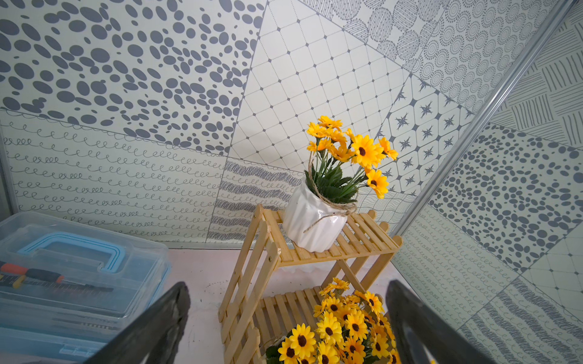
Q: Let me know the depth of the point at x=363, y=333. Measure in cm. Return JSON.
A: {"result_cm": 33.3}
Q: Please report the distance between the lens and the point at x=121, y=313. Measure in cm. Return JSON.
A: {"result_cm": 31.7}
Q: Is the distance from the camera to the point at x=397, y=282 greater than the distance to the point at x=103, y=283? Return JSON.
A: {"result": false}
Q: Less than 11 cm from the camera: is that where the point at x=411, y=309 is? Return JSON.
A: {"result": true}
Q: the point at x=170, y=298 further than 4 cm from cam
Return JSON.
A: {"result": true}
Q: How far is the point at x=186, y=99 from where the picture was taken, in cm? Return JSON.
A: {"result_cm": 41.8}
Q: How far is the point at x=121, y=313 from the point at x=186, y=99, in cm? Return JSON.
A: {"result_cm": 36.7}
